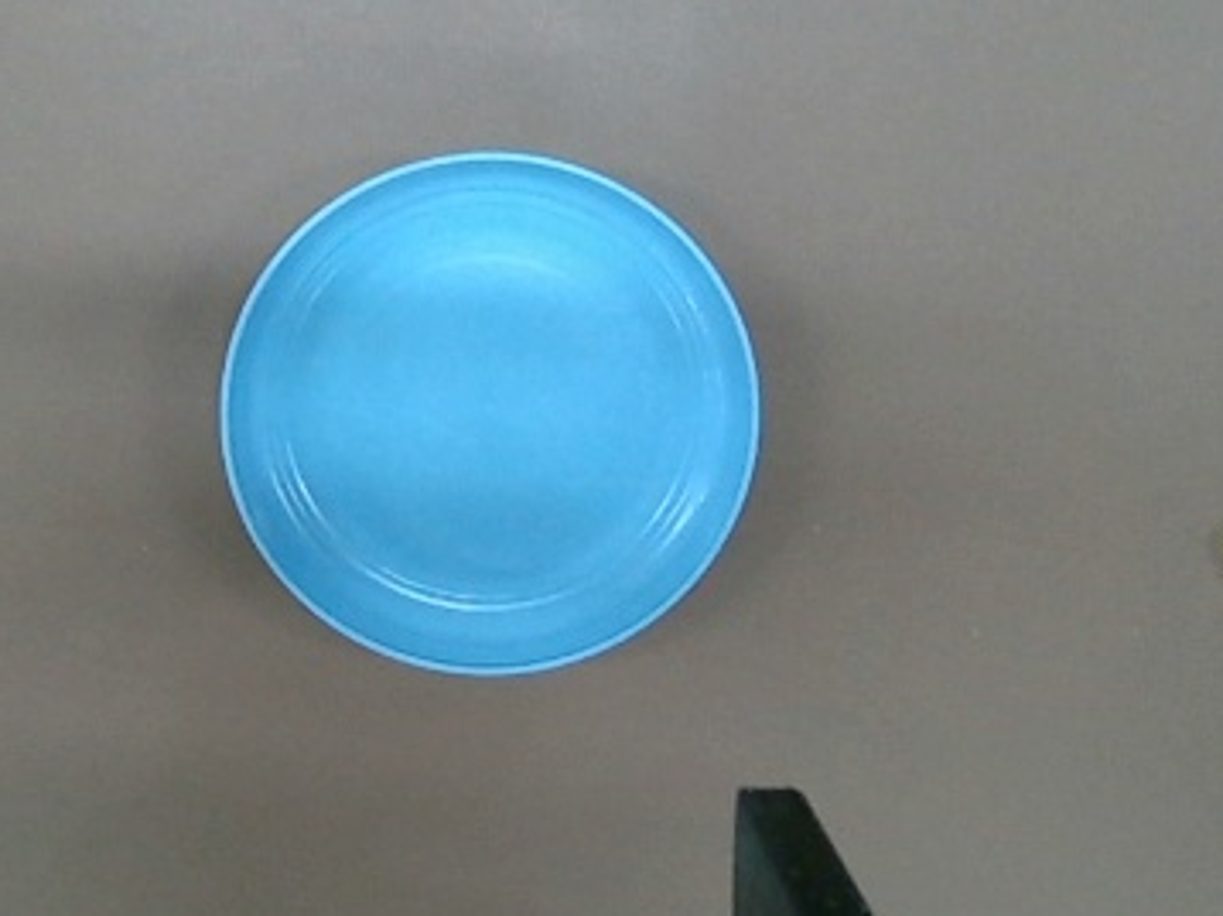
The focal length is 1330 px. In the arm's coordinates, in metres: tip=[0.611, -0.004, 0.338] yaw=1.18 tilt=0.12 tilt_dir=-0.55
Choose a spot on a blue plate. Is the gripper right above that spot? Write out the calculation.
Blue plate: pixel (493, 405)
Going straight down, the gripper lands at: (420, 296)
Offset right in the picture ≈ 0.027 m
Offset up in the picture ≈ -0.043 m
Picture right, in the arm's axes = (cos(yaw), sin(yaw)) = (cos(1.18), sin(1.18)) = (0.381, 0.925)
Picture up, in the arm's axes = (-sin(yaw), cos(yaw)) = (-0.925, 0.381)
Move = offset right × picture right + offset up × picture up = 0.027 × (0.381, 0.925) + (-0.043) × (-0.925, 0.381) = (0.050, 0.009) m
Goal = tip + move = (0.611, -0.004) + (0.050, 0.009) = (0.661, 0.005) m
Length of the move = √(0.050² + 0.009²) = 0.051 m
Lined up (within 0.02 m)? 0.051 ≥ 0.02, so no
